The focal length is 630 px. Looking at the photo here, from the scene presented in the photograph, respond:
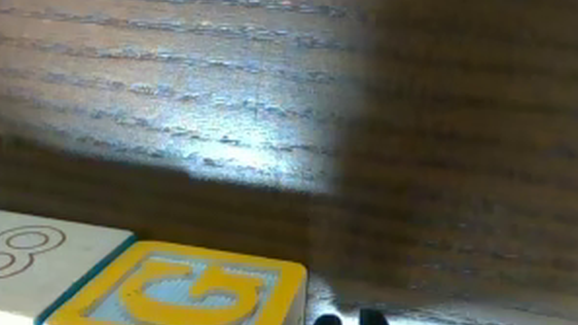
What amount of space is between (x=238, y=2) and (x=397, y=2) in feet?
0.080

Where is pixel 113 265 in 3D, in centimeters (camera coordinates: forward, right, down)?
(9.9, -2.6, 1.6)

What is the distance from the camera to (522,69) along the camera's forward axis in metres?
0.090

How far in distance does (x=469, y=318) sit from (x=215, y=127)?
5.2 cm

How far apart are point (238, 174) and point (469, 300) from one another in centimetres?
4.3

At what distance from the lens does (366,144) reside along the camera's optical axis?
0.099m

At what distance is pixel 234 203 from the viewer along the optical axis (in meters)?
0.106

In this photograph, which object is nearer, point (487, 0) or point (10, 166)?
point (487, 0)

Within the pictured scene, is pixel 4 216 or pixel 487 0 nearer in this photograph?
pixel 487 0

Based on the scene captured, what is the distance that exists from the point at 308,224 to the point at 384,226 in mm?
12

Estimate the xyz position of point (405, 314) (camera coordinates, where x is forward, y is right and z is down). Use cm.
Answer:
(10.5, 2.0, 2.5)

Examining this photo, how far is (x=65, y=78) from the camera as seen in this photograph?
0.351ft

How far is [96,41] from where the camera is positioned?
0.342 feet

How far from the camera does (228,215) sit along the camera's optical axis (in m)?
0.107

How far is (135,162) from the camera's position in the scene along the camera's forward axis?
4.26 inches

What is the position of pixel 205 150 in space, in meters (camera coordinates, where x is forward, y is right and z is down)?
(0.105, -0.013, -0.002)

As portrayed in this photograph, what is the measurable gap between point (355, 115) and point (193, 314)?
0.038m

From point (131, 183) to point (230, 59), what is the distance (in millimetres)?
28

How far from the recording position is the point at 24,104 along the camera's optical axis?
0.361 feet

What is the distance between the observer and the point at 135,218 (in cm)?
11.1
